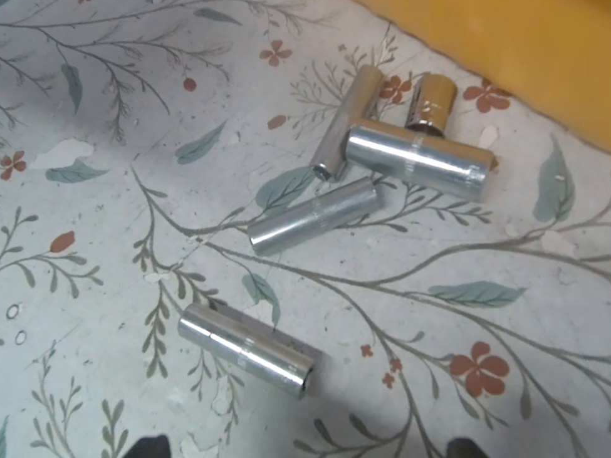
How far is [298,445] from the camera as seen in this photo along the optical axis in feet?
0.430

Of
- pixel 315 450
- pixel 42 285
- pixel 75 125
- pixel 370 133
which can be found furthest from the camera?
pixel 75 125

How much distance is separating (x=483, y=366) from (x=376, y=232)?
2.10 inches

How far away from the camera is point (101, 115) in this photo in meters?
0.201

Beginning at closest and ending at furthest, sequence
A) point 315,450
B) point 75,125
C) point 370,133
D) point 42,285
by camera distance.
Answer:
point 315,450 → point 370,133 → point 42,285 → point 75,125

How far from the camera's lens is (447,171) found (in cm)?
14.1

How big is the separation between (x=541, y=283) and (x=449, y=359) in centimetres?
3.8

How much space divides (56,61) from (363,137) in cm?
17.7

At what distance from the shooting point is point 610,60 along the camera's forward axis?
11.3cm

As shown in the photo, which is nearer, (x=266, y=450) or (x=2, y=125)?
(x=266, y=450)

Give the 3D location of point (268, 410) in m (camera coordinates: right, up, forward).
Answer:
(-0.012, -0.055, 0.137)

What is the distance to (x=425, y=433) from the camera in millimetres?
126

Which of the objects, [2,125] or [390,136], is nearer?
[390,136]

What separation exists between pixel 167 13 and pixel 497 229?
190 mm

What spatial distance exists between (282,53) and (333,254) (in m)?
0.096

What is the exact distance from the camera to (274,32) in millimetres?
200

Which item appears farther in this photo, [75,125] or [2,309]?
[75,125]

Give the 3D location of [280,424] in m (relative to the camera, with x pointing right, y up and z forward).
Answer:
(-0.008, -0.058, 0.134)

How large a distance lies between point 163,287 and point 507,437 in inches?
4.88

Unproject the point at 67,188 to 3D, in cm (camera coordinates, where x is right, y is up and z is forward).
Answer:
(-10.7, 1.7, 18.8)

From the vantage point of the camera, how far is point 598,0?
0.102m

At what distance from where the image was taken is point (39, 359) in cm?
15.8

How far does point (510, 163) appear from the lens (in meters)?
0.153
